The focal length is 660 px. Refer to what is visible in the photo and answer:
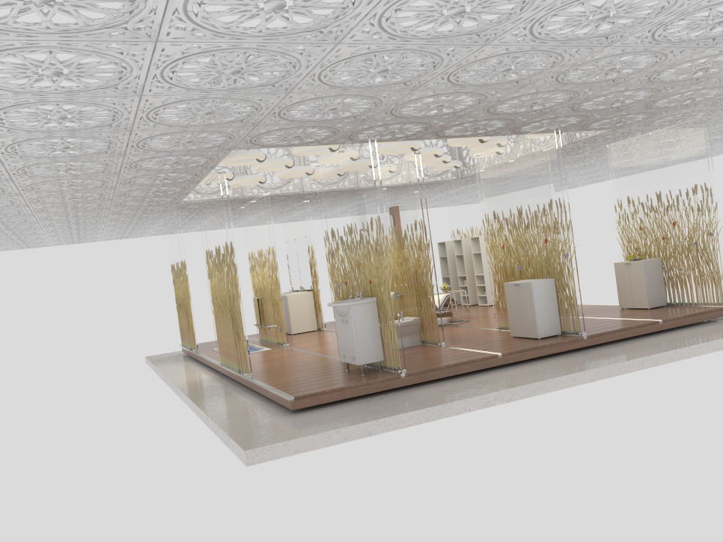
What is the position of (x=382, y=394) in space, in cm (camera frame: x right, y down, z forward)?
(22, 130, 698)

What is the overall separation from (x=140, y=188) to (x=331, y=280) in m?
3.56

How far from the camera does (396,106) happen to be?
270 inches

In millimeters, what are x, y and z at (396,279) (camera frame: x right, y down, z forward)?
(512, 127, 9759)

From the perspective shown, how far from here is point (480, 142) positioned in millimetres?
11263

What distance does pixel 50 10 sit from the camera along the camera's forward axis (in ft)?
11.7

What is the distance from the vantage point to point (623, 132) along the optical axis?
35.6ft

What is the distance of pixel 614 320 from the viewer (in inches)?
360

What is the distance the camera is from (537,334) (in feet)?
27.2

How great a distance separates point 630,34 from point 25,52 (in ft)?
14.6

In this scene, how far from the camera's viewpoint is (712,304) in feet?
30.2

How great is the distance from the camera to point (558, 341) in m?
7.92

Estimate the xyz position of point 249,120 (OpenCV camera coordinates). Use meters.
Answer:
(-1.13, -1.51, 6.70)

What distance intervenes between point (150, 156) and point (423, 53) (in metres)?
3.97

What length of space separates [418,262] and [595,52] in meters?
3.93

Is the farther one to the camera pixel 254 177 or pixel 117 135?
pixel 254 177

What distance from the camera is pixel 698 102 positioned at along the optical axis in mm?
8890

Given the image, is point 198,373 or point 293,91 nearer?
point 293,91

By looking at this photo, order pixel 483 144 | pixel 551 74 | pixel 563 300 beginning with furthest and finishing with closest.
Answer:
pixel 483 144 > pixel 563 300 > pixel 551 74

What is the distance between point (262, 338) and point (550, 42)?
8575 millimetres

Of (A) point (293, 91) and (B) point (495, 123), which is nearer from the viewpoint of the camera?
(A) point (293, 91)

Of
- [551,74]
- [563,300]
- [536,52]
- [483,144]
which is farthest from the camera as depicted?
[483,144]

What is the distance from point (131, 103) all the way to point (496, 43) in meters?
3.01
